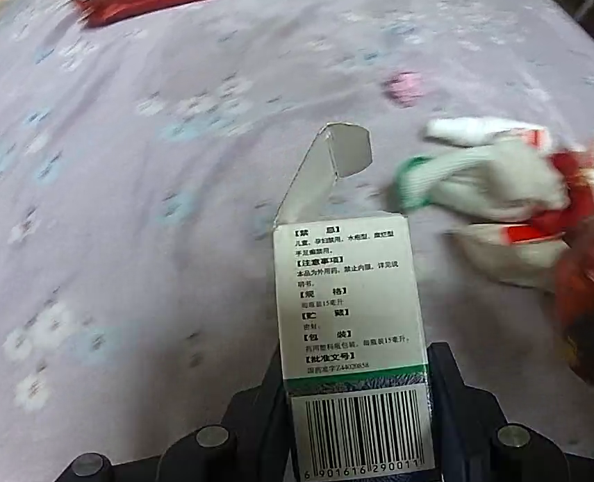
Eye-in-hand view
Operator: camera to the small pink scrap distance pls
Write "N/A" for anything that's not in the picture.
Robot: 317 mm.
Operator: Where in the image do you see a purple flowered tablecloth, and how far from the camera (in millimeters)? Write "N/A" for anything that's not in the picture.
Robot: (123,170), 261 mm
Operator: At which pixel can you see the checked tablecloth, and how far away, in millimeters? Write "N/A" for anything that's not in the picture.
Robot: N/A
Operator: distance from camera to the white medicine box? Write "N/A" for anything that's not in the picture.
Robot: 99 mm.
